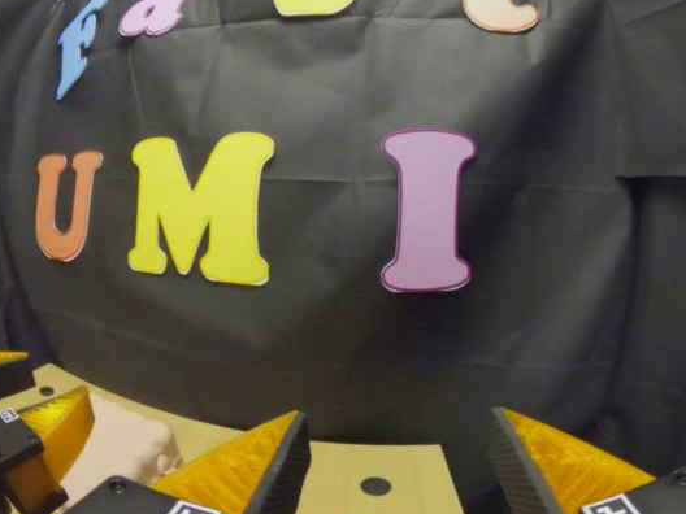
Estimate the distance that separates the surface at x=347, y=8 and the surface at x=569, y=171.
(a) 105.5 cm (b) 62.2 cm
b
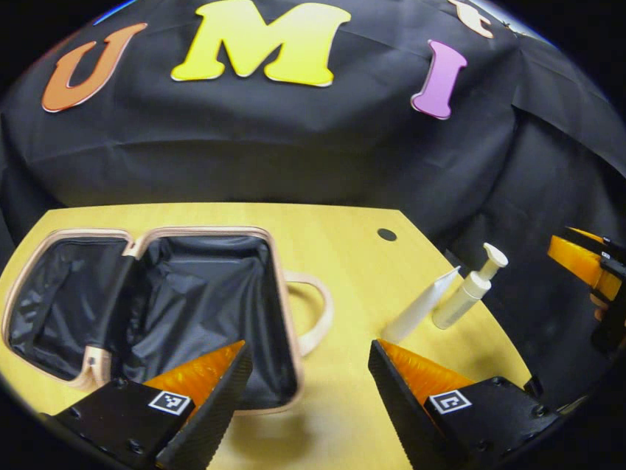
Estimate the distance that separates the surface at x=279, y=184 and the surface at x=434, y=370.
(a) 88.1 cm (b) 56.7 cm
b
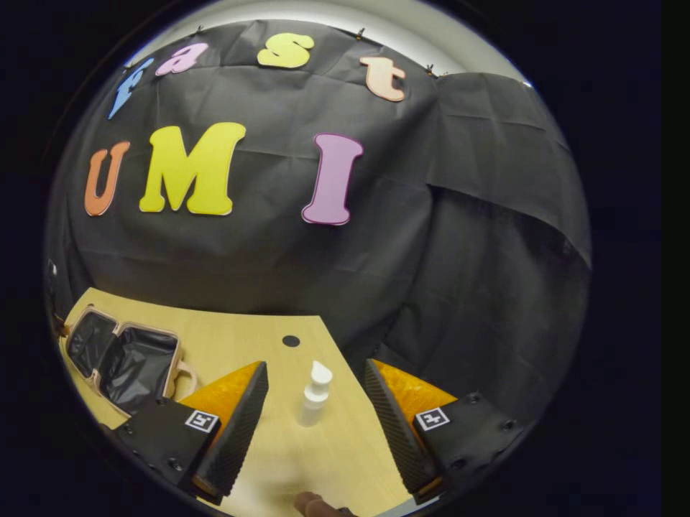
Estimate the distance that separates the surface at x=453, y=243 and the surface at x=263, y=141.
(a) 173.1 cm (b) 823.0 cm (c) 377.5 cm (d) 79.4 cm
d
